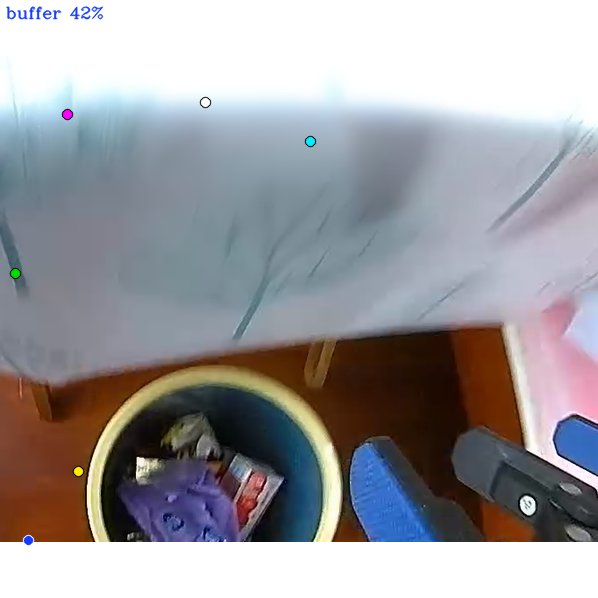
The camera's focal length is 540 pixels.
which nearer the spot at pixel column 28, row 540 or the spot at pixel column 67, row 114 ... The spot at pixel column 67, row 114
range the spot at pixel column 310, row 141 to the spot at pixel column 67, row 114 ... 5.4 cm
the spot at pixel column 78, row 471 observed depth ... 65.4 cm
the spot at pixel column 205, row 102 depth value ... 10.4 cm
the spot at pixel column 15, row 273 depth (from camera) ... 14.1 cm
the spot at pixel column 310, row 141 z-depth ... 12.0 cm
